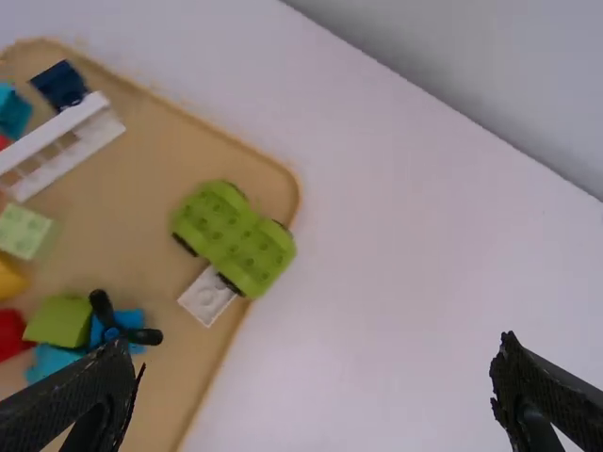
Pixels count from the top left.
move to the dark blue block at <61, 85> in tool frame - 18.6 cm left, 5.0 cm up, 22.3 cm forward
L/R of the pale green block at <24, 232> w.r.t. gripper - Left
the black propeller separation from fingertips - 21.8 cm
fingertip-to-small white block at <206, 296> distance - 21.4 cm
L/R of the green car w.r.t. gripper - Left
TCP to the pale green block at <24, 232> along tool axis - 16.2 cm
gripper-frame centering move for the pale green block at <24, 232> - 20.4 cm left, 4.3 cm down
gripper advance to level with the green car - 18.3 cm
